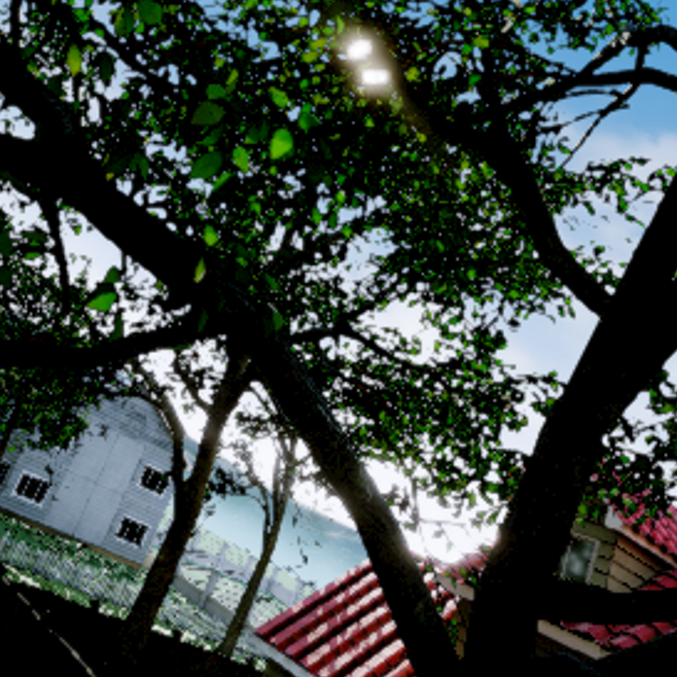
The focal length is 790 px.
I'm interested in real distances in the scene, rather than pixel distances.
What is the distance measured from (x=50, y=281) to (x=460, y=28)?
21.0 metres

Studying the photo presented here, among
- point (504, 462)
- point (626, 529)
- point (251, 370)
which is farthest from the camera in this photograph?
point (251, 370)

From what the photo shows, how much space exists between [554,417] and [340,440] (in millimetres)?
2550

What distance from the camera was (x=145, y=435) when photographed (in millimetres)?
46740

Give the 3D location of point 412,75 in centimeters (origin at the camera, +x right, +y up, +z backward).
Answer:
(74, 275, -821)

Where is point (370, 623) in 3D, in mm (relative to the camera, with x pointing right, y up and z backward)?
(444, -6357, -20503)

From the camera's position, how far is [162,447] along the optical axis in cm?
4763

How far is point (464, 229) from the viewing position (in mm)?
11188

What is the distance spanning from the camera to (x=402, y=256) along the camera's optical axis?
34.3ft

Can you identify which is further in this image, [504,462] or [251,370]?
[251,370]

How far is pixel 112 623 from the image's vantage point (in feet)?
70.6

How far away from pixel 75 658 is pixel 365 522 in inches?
513

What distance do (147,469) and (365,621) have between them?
2910 centimetres

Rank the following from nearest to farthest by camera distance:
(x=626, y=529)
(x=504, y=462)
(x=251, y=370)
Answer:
(x=504, y=462) < (x=626, y=529) < (x=251, y=370)

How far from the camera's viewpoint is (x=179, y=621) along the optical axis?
123 ft

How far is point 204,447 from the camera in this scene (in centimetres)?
2096

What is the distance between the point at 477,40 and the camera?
7.04 m

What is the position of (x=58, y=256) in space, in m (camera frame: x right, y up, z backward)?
(-0.82, 0.24, -2.20)

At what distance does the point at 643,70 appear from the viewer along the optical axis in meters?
8.21

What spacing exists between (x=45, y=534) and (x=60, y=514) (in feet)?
4.08

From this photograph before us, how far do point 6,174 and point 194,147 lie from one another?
1248 cm
